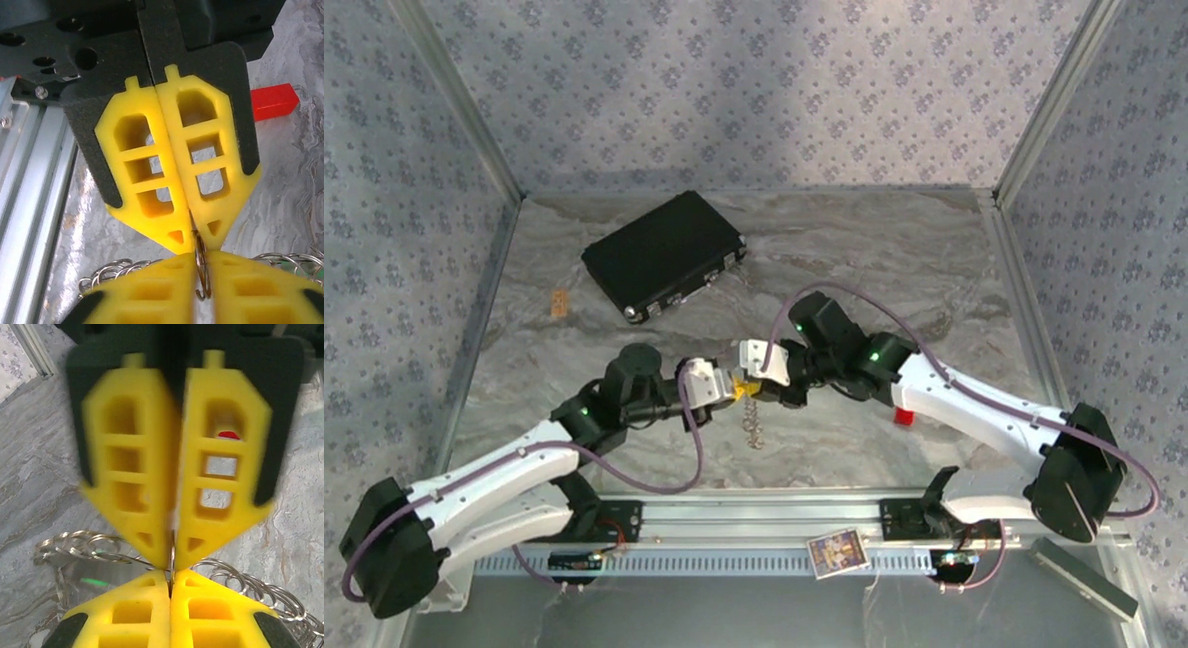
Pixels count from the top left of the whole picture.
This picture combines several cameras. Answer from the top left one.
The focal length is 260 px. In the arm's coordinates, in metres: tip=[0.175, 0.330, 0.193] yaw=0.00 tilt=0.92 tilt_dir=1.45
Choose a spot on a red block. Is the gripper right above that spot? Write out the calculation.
Red block: pixel (275, 101)
Going straight down, the gripper lands at: (175, 284)
Gap right in the image ~ 0.110 m
Gap up in the image ~ 0.196 m
Image right, in the arm's axes = (cos(yaw), sin(yaw)) = (cos(0.00), sin(0.00)) = (1.000, 0.000)
Image up, in the arm's axes = (-sin(yaw), cos(yaw)) = (0.000, 1.000)
Move = gap right * image right + gap up * image up = 0.110 * (1.000, 0.000) + 0.196 * (0.000, 1.000) = (0.110, 0.196) m
Target = tip + move = (0.175, 0.330) + (0.110, 0.196) = (0.285, 0.526) m
Length of the move = sqrt(0.110**2 + 0.196**2) = 0.225 m
Lined up (within 0.02 m)? 0.225 >= 0.02, so no
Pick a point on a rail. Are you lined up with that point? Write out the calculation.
Rail: pixel (25, 169)
Going straight down, the gripper lands at: (175, 284)
Gap right in the image ~ -0.162 m
Gap up in the image ~ 0.112 m
Image right, in the arm's axes = (cos(yaw), sin(yaw)) = (cos(0.00), sin(0.00)) = (1.000, 0.000)
Image up, in the arm's axes = (-sin(yaw), cos(yaw)) = (0.000, 1.000)
Move = gap right * image right + gap up * image up = -0.162 * (1.000, 0.000) + 0.112 * (0.000, 1.000) = (-0.162, 0.112) m
Target = tip + move = (0.175, 0.330) + (-0.162, 0.112) = (0.013, 0.442) m
Length of the move = sqrt((-0.162)**2 + 0.112**2) = 0.197 m
Lined up (within 0.02 m)? 0.197 >= 0.02, so no
